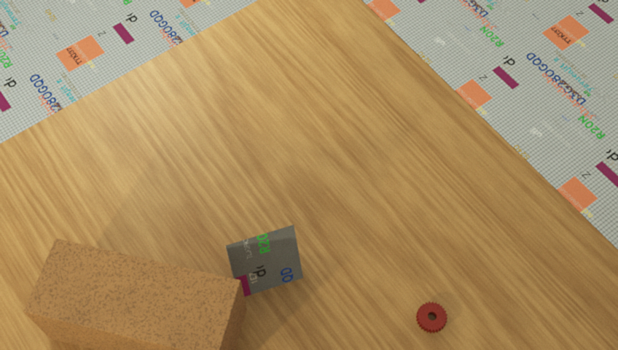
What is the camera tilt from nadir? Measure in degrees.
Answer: 29
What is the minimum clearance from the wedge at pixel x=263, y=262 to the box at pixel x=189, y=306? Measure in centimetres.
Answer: 1.2
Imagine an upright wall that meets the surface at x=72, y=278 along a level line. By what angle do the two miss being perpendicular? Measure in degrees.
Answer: 0
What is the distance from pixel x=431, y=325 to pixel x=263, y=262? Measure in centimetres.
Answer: 21.8
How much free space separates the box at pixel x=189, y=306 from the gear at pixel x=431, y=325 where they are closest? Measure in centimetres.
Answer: 21.0
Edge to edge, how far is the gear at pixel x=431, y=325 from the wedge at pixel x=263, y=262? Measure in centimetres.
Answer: 14.8
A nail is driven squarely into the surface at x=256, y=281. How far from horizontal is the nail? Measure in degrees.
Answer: 21
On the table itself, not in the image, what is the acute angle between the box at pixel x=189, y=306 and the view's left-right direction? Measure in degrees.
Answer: 13
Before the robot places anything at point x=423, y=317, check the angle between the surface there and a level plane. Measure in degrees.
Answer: 1
